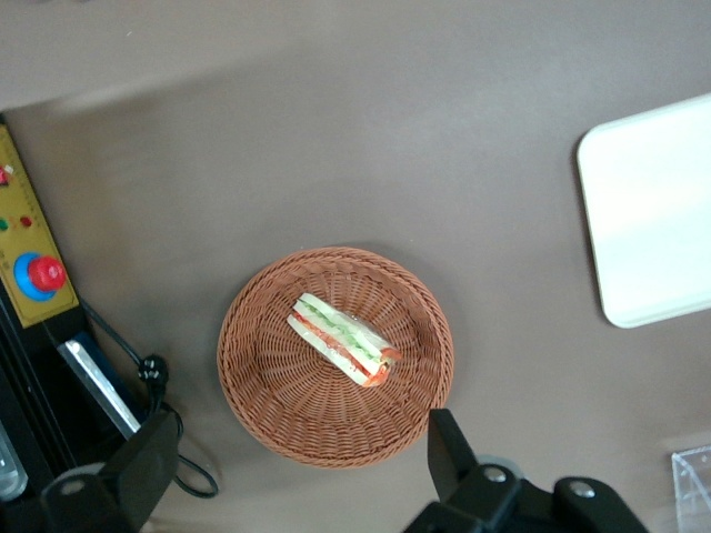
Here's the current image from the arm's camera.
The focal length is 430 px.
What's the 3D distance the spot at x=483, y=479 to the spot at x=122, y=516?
about 8.0cm

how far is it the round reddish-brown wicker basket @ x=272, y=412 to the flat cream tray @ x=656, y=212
about 55.9cm

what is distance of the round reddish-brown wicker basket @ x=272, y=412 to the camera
about 57.3cm

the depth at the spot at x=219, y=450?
about 61.4cm

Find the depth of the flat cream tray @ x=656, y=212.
about 54.4cm

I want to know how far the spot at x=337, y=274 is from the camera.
about 55.0cm

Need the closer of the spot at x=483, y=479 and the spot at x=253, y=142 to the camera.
the spot at x=483, y=479

